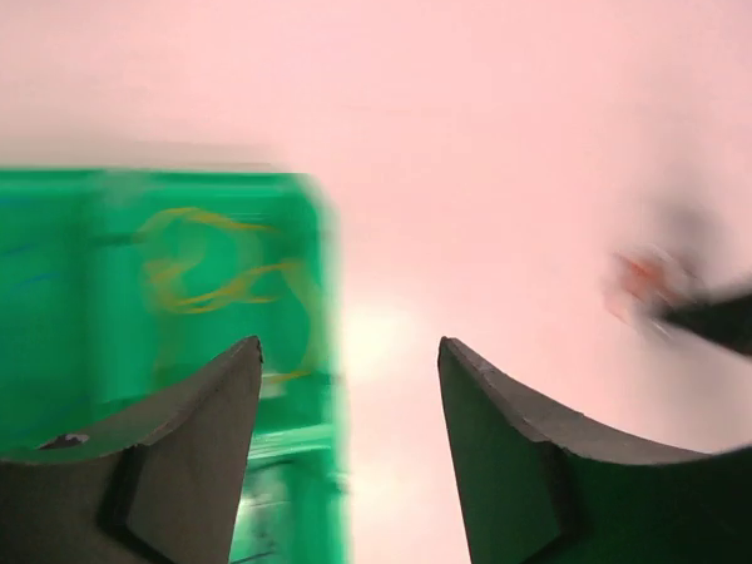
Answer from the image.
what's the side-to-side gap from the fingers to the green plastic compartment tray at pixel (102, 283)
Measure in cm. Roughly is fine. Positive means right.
-13
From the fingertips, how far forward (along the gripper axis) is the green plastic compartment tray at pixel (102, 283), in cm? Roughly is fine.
9
